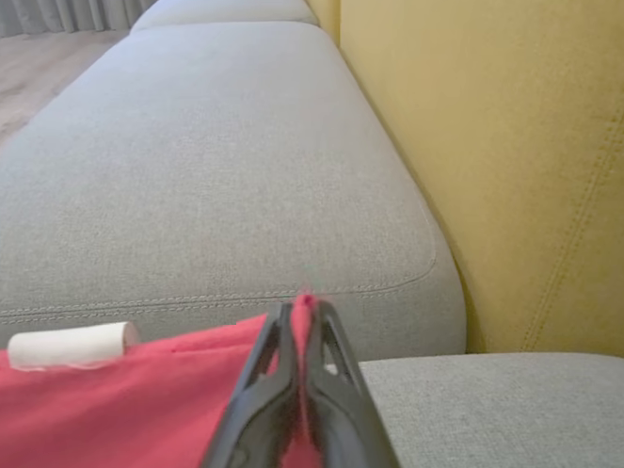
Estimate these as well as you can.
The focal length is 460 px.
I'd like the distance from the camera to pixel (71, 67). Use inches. It's about 91.0 in away.
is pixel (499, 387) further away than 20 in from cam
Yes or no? No
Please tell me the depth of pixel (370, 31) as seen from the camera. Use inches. Roughly 34.3 in.
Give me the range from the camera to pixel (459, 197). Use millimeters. It's roughly 462 mm from the lens.
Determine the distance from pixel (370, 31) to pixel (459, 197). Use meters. My estimate is 0.526 m.
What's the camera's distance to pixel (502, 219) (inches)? 15.4 in.
